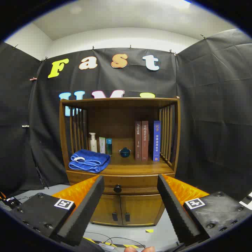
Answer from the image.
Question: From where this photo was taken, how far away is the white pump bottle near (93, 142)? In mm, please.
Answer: approx. 731 millimetres

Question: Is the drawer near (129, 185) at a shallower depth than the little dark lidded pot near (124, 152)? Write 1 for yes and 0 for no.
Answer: 1

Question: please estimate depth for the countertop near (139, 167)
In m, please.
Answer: approx. 0.560 metres

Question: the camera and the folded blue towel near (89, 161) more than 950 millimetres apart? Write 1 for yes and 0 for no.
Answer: 0

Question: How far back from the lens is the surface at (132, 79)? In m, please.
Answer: approx. 1.236 metres

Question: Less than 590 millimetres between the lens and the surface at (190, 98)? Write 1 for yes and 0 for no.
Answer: 0

